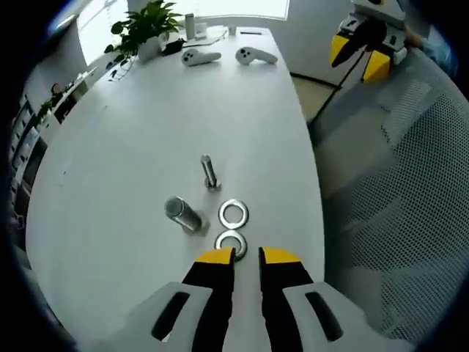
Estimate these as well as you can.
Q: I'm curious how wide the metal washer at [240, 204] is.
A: Something like 3 centimeters.
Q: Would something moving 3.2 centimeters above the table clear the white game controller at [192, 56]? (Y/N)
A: N.
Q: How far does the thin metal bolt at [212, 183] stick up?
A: Its top is 6 centimeters up.
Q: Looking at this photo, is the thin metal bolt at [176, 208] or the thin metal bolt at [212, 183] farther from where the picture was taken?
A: The thin metal bolt at [212, 183] is the more distant one.
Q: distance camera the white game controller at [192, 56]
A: 37 centimeters.
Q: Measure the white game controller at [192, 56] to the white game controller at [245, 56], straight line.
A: It's about 17 centimeters.
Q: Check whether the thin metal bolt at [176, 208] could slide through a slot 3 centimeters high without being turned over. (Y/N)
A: N.
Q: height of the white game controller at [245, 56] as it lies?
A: Its top is 5 centimeters up.
